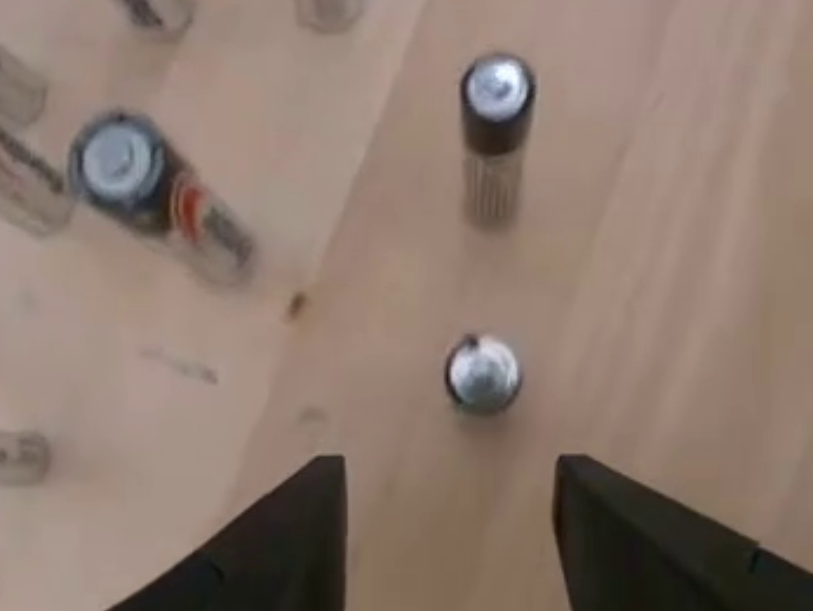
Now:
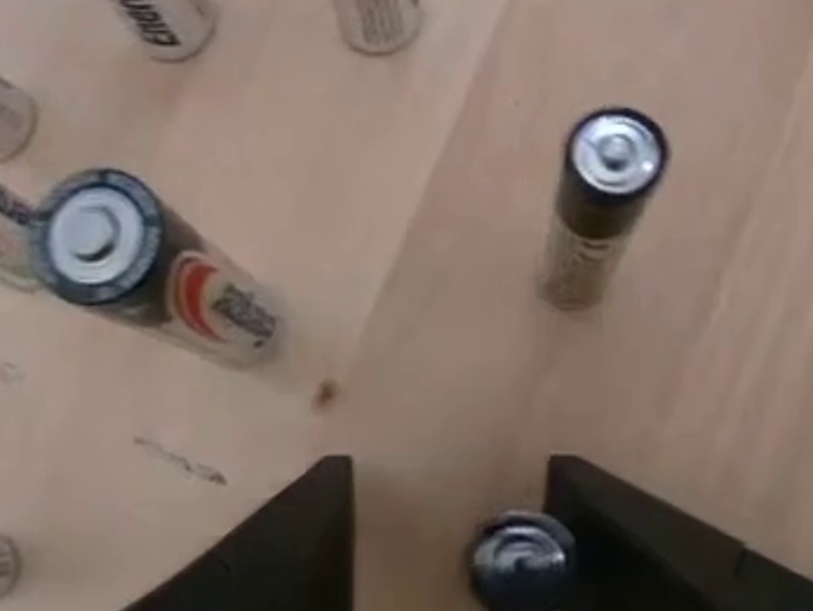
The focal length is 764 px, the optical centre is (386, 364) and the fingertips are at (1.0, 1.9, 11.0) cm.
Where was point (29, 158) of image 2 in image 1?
[42, 123]
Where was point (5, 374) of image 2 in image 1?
[27, 304]
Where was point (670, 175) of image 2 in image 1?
[540, 102]
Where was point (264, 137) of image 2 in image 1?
[238, 99]
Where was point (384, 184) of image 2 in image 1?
[337, 135]
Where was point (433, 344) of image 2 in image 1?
[382, 260]
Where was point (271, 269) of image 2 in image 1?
[246, 203]
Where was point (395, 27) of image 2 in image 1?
[342, 8]
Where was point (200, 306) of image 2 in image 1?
[195, 221]
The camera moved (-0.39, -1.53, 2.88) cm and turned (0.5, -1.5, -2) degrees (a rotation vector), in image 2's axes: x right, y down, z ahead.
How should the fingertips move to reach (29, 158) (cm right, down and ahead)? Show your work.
In image 1: (42, 123)
Lens distortion: small
With the camera's turn undone = (42, 123) rotated by (-0.5, 1.5, 2) degrees = (75, 122)
Disparity in x = 75 - 29 = 46 px
Pixels from centre = 75 - 386 = -311 px
Depth = (focal length × move right - pixels from centre × move ahead) / disparity = (764 × (-0.39) - (-311) × 2.88) / 46 = (-297.96 - (-895.68)) / 46 = 597.72 / 46 = 13.0 cm
Right of the camera = (x - centre x) × depth / focal length = (29 - 386) × 13.0 / 764 = -6.1 cm
Down from the camera = (y - centre y) × depth / focal length = (158 - 364) × 13.0 / 764 = -3.5 cm
Offset = (right, down, depth) - fingertips = (-6.1, -3.5, 13.0) - (1.0, 1.9, 11.0) = (-7.1, -5.4, 2.0) cm
Between the fingers? no
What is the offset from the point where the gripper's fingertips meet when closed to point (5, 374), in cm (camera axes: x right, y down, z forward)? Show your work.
In image 1: (27, 304)
Lens distortion: small
With the camera's turn undone = (27, 304) rotated by (-0.5, 1.5, 2) degrees = (54, 299)
Disparity in y = 299 - 374 = -75 px
Pixels from centre = 299 - 364 = -65 px
Depth = (focal length × move down - pixels from centre × move ahead) / disparity = (764 × (-1.53) - (-65) × 2.88) / (-75) = (-1168.92 - (-187.2)) / (-75) = -981.72 / (-75) = 13.1 cm
Right of the camera = (x - centre x) × depth / focal length = (5 - 386) × 13.1 / 764 = -6.5 cm
Down from the camera = (y - centre y) × depth / focal length = (374 - 364) × 13.1 / 764 = 0.2 cm
Offset = (right, down, depth) - fingertips = (-6.5, 0.2, 13.1) - (1.0, 1.9, 11.0) = (-7.5, -1.7, 2.1) cm
Between the fingers? no
